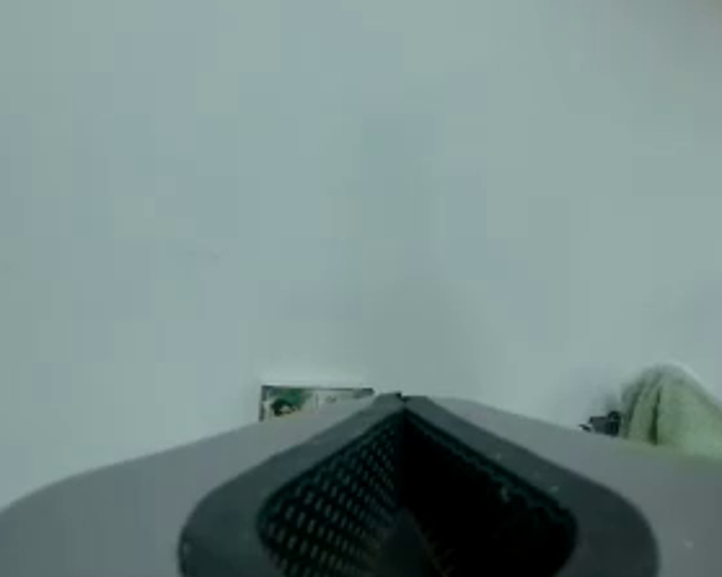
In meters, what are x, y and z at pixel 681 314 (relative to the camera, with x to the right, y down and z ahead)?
(0.979, 0.125, 0.996)

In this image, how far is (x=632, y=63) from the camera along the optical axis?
2.780ft

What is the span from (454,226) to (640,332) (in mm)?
669

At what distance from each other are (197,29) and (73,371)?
68.7 centimetres

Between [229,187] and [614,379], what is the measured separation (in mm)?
1059

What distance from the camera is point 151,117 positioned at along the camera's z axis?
0.632 m

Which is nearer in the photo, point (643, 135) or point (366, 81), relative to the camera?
point (366, 81)

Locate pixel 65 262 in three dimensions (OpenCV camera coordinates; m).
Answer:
(-0.539, -0.025, 0.638)

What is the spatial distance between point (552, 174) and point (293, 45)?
65.1 cm

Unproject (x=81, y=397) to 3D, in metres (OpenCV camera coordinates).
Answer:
(-0.525, 0.223, 0.677)

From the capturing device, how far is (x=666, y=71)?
88.2cm

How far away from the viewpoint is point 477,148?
774 mm

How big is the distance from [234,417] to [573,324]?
0.783m

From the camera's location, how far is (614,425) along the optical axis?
2.885ft

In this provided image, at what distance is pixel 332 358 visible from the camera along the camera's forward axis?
0.767 metres

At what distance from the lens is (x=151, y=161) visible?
64.5 centimetres

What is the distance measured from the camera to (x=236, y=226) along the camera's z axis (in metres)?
0.696

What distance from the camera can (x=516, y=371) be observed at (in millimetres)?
867

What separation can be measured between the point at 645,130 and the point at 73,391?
1514mm

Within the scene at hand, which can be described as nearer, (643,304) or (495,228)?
(495,228)

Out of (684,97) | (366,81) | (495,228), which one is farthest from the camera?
(684,97)

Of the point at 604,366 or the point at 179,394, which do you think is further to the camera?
the point at 604,366

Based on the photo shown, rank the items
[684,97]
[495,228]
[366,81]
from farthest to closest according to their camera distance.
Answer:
[684,97], [495,228], [366,81]
